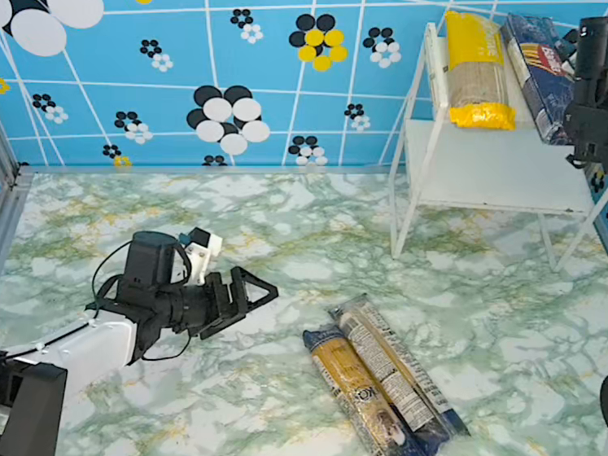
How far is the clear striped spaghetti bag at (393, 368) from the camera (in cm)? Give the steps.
Endpoints: (340, 303), (446, 434)
Actual size ≈ 25.1 cm
Apparent size = √((446 - 340)² + (434 - 303)²) = 169 px
Focal length ≈ 600 px
Depth = focal length × actual size / apparent size = 600 × 25.1 / 169 = 89.1 cm
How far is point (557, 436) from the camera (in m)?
0.881
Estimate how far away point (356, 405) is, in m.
0.885
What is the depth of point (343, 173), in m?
1.227
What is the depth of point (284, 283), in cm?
105.3
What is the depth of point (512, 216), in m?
1.150
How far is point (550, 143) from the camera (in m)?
0.786
